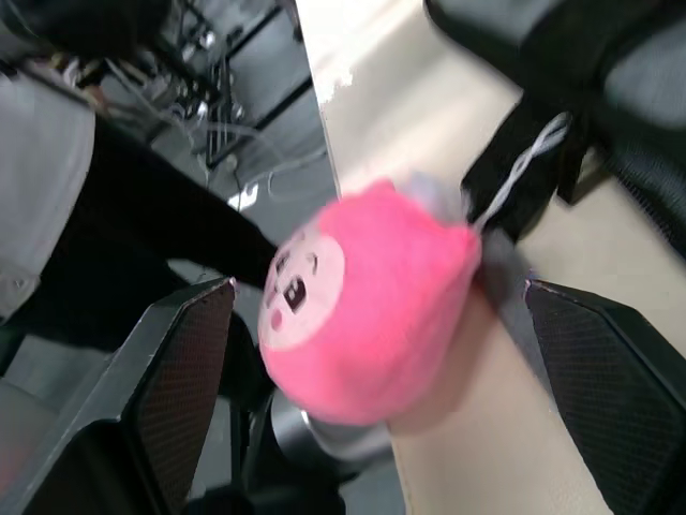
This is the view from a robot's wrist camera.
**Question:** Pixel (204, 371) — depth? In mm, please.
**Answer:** 82 millimeters

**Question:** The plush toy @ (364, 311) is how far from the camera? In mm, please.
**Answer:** 132 millimeters

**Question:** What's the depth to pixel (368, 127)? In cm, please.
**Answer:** 25.3 centimeters

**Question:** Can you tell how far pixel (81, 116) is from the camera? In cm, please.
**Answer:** 54.4 centimeters

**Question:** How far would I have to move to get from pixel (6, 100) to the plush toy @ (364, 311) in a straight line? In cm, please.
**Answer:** 55.1 centimeters

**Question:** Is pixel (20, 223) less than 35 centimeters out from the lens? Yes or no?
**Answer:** no

